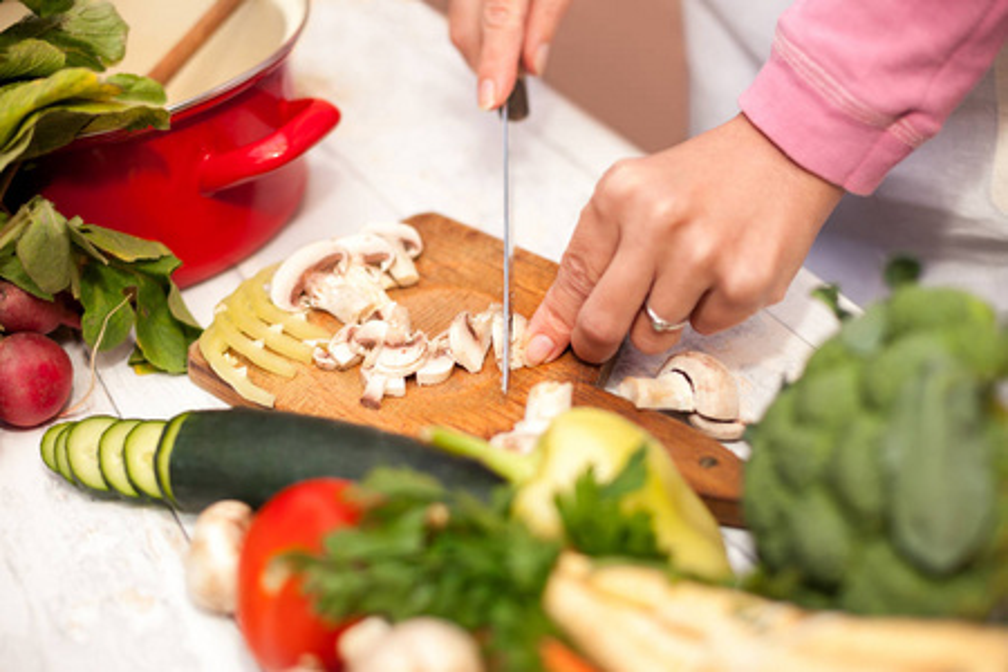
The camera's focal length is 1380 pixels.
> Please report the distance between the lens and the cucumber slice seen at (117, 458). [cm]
It's about 64.2 centimetres away.
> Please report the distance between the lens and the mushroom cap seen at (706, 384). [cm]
It's about 68.2 centimetres away.
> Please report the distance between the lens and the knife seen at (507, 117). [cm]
It's about 73.9 centimetres away.
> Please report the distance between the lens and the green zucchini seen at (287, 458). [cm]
It's about 60.6 centimetres away.
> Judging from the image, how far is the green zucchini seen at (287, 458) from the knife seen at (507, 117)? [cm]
~23.7 centimetres
